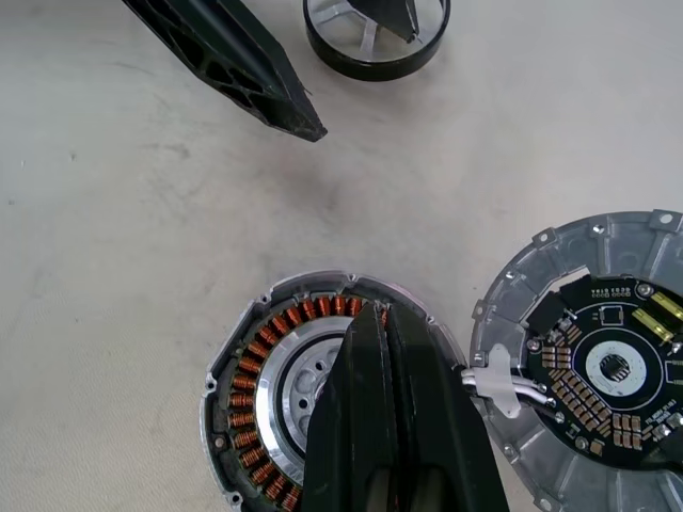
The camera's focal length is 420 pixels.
how much behind the tethered lid at (603, 384) is the spoked rotor at (374, 37)
Measure in m. No need to be exact. Answer in a sentence.
Compared with the tethered lid at (603, 384), the spoked rotor at (374, 37) is farther from the lens by 0.10 m.

I need to know which of the surface at (390, 242) and the surface at (640, 227) is farther from the camera. Answer in a sentence.
For the surface at (390, 242) versus the surface at (640, 227), the deeper object is the surface at (390, 242).

How much distance lies between the surface at (640, 227) and the tethered lid at (603, 384), point to point (m)? No need to be exact. Answer in a sentence.
The 3D distance between the surface at (640, 227) and the tethered lid at (603, 384) comes to 0.05 m.

Quick one: depth of the surface at (560, 393) (m)? No need to be exact. Tell me briefly.
The surface at (560, 393) is at a depth of 0.13 m.

If I drew a straight line from the spoked rotor at (374, 37) to the surface at (390, 242), how long would it be (m)? No need to be exact. Answer in a sentence.
The spoked rotor at (374, 37) and the surface at (390, 242) sit about 0.11 m from each other.

Tell me the distance from the viewpoint to the surface at (533, 369). Measure in m. No need to be exact. Answer in a sentence.
From where the picture was taken, the surface at (533, 369) is about 0.13 m away.

